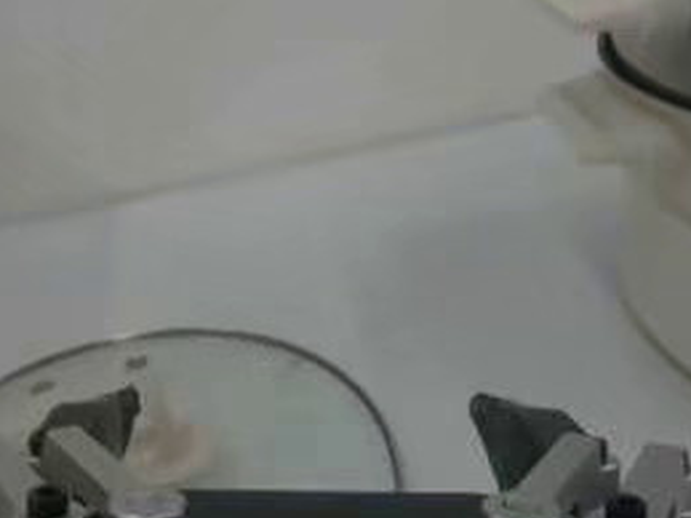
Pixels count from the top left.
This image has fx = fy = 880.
more distant of the point at <156, 148> / the point at <556, 220>: point at <156, 148>
the point at <374, 428> camera distance (mm): 437
straight-line distance the point at <374, 428> to the point at <505, 356> (mm): 85
camera depth of the point at <553, 332> (mm): 484
